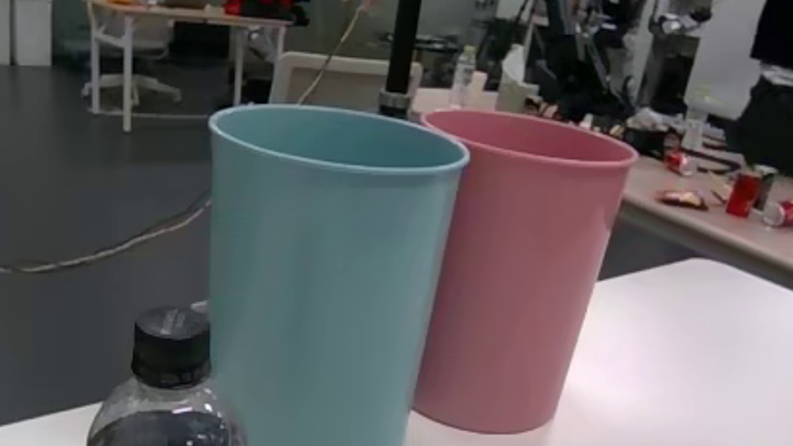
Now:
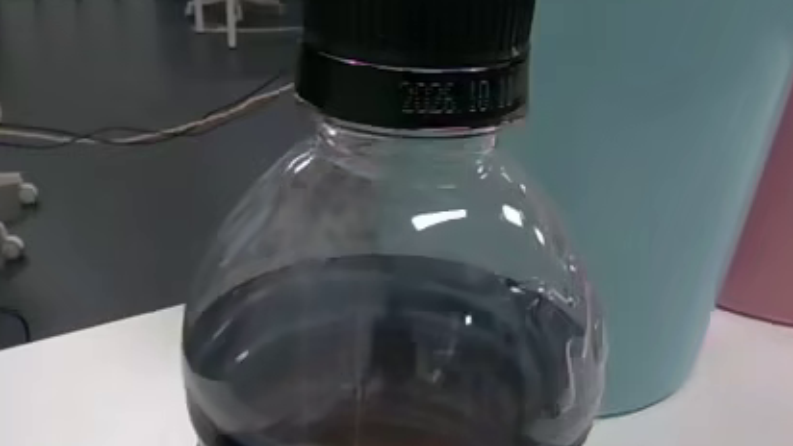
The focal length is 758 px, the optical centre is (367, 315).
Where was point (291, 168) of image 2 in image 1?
[130, 386]
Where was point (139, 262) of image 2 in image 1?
[21, 340]
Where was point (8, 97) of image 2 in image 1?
out of view
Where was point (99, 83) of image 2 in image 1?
out of view
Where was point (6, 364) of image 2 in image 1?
out of view
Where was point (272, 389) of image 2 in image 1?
out of view
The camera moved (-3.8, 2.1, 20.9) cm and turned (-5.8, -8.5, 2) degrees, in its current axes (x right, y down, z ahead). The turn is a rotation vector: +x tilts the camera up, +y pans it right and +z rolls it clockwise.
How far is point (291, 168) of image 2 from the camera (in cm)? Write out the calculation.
In image 1: (130, 386)
Lens distortion: small
Without the rotation = (130, 386) rotated by (5.8, 8.5, -2) degrees = (251, 314)
Parallax in y = 314 − 168 = 146 px
Pixels from centre = 314 − 315 = -1 px
Depth = (focal length × move down − pixels from centre × move ahead) / parallax = (758 × 2.1 − (-1) × 20.9) / 146 = (1591.8 − (-20.9)) / 146 = 1612.7 / 146 = 11.0 cm
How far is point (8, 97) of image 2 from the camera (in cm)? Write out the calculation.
In image 1: out of view, so can't triangulate
Estimated depth ≈ 343.8 cm
